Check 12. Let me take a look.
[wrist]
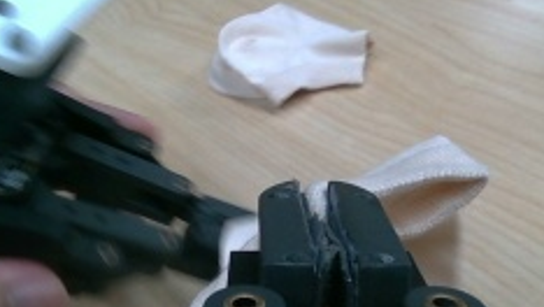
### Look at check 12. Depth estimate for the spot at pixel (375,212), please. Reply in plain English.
The spot at pixel (375,212) is at a depth of 8.4 cm.

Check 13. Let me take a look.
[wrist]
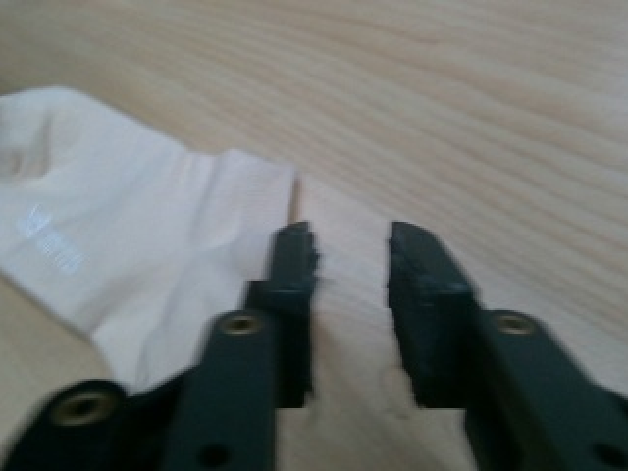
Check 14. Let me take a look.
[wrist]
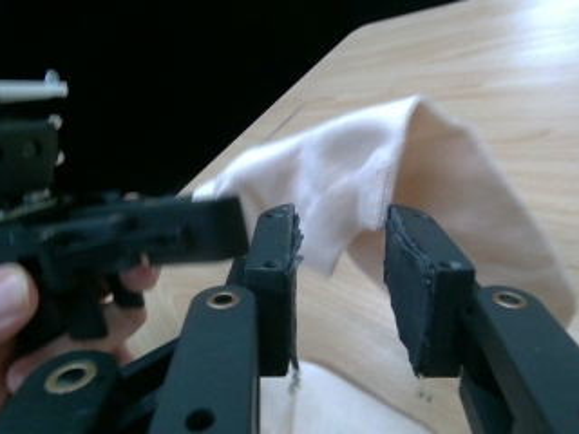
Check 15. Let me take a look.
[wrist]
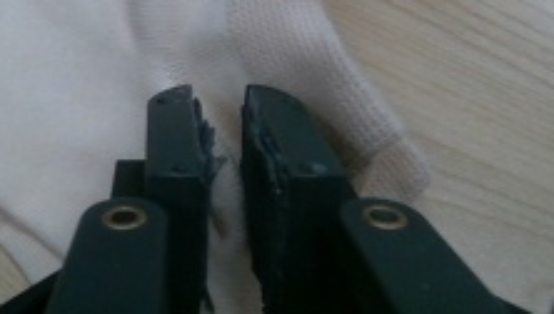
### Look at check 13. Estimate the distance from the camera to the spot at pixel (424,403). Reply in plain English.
The distance between the lens and the spot at pixel (424,403) is 7.7 cm.

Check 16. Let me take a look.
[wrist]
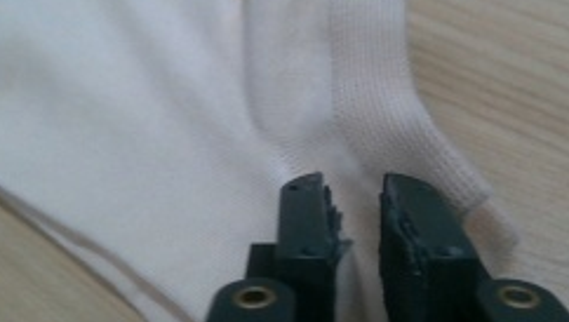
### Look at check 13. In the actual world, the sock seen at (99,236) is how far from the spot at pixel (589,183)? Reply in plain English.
Between the sock seen at (99,236) and the spot at pixel (589,183), the distance is 17.6 cm.

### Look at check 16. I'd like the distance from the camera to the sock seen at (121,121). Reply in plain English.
Seen from the camera, the sock seen at (121,121) lies at a depth of 13.7 cm.

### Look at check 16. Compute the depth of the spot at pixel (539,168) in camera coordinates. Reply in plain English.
In camera coordinates, the spot at pixel (539,168) has a depth of 11.9 cm.

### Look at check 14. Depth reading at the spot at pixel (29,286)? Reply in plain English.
Measured from the camera, the spot at pixel (29,286) is 14.3 cm away.

